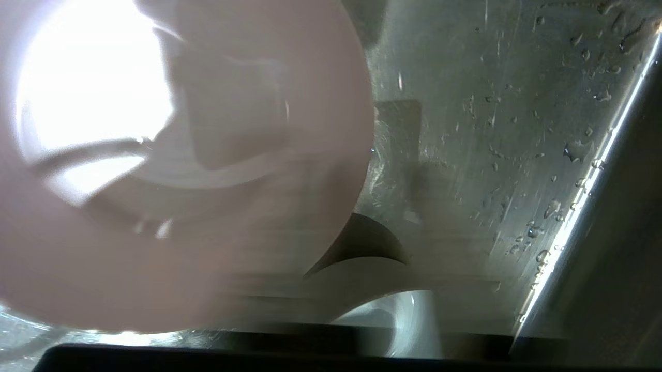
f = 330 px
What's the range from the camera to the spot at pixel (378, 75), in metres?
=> 0.145m
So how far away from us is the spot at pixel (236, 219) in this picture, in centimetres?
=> 14.3cm
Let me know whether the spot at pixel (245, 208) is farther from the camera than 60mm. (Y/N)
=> Y
